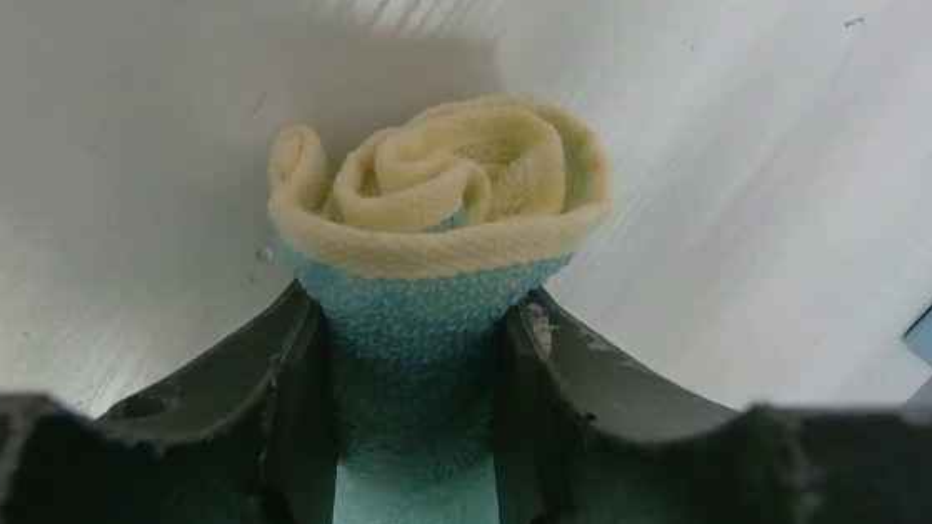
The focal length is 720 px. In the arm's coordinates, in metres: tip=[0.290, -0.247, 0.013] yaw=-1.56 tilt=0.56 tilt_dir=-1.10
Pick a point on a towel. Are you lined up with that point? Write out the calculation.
Towel: pixel (425, 231)
Going straight down, the gripper lands at: (394, 238)
Gap right in the image ~ -0.011 m (measured in the arm's xy plane; from this camera angle, the point appears right of the landing spot)
Gap up in the image ~ 0.030 m
Image right, in the arm's axes = (cos(yaw), sin(yaw)) = (cos(-1.56), sin(-1.56)) = (0.011, -1.000)
Image up, in the arm's axes = (-sin(yaw), cos(yaw)) = (1.000, 0.011)
Move = gap right * image right + gap up * image up = -0.011 * (0.011, -1.000) + 0.030 * (1.000, 0.011) = (0.030, 0.011) m
New position = tip + move = (0.290, -0.247) + (0.030, 0.011) = (0.320, -0.236) m
Distance to move = sqrt(0.030**2 + 0.011**2) = 0.032 m
Lined up (within 0.02 m)? 0.032 >= 0.02, so no
